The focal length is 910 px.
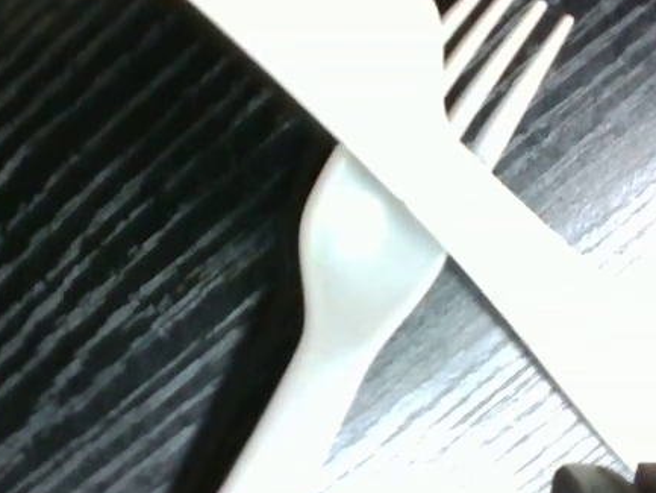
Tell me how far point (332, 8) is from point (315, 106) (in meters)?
0.015

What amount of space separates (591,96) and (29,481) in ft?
0.380

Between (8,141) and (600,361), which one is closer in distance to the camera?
(8,141)

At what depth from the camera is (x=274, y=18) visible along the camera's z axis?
0.464 ft

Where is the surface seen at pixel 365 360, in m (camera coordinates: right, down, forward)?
(0.007, 0.020, 0.157)

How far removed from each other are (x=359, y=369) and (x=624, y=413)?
54 millimetres

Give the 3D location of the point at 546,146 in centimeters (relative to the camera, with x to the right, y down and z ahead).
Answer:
(3.7, -1.7, 16.2)

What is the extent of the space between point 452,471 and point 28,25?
106 millimetres

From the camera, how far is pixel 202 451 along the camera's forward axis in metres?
0.158

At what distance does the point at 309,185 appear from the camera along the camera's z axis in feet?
0.497

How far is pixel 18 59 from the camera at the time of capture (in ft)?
0.445

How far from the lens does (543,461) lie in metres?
0.175

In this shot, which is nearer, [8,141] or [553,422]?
[8,141]

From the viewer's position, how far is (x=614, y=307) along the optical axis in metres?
0.170

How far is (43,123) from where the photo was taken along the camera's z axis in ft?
0.455

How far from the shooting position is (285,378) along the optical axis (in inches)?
6.07

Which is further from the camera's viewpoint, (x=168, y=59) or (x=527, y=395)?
(x=527, y=395)

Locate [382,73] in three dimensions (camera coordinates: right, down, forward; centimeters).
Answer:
(0.8, -2.7, 14.7)

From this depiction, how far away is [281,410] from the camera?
0.505 feet

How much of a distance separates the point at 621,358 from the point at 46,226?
4.15 inches

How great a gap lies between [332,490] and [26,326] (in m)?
0.062
